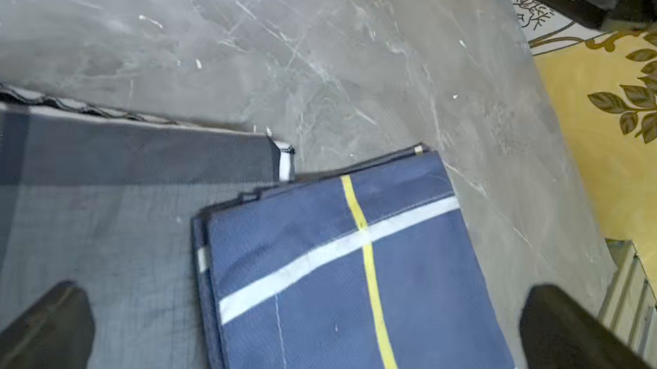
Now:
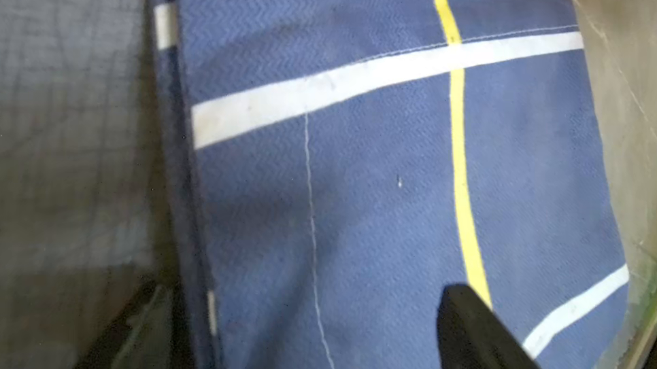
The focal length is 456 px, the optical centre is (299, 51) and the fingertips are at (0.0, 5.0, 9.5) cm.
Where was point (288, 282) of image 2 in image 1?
out of view
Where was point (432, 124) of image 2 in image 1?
[354, 285]
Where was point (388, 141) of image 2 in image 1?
[326, 301]
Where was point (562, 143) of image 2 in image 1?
[454, 280]
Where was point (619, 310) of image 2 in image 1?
out of view
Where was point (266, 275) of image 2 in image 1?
out of view
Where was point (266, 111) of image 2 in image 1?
[254, 297]
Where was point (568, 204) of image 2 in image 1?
[463, 327]
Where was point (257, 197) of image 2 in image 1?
[254, 348]
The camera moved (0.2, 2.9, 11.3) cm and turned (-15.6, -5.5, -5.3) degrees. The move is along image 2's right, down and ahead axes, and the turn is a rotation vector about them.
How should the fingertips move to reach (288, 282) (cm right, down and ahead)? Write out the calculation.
Match in image 1: out of view, so can't triangulate
Depth ~ 10.7 cm
Right of the camera ~ -0.3 cm
Down from the camera ~ 5.1 cm
Offset = (right, down, depth) - fingertips = (-0.3, 5.1, 10.7) - (0.0, 5.0, 9.5) = (-0.3, 0.1, 1.2) cm
Is that point where the fingertips would close? maybe
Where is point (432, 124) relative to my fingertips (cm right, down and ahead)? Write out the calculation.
Match in image 1: (354, 285)
Lens distortion: small
With the camera's turn undone = (354, 285) rotated by (15.6, 5.5, 5.3) degrees = (377, 152)
Disparity in x = 377 - 432 = -55 px
Pixels from centre = 377 - 299 = 78 px
Depth = (focal length * move right - pixels from centre * move ahead) / disparity = (456 * 0.2 - 78 * 11.3) / (-55) = (91.2 - 881.4) / (-55) = -790.2 / (-55) = 14.4 cm
Right of the camera = (x - centre x) * depth / focal length = (432 - 299) * 14.4 / 456 = 4.2 cm
Down from the camera = (y - centre y) * depth / focal length = (124 - 51) * 14.4 / 456 = 2.3 cm
Offset = (right, down, depth) - fingertips = (4.2, 2.3, 14.4) - (0.0, 5.0, 9.5) = (4.2, -2.7, 4.9) cm
Is that point where the fingertips would close? no
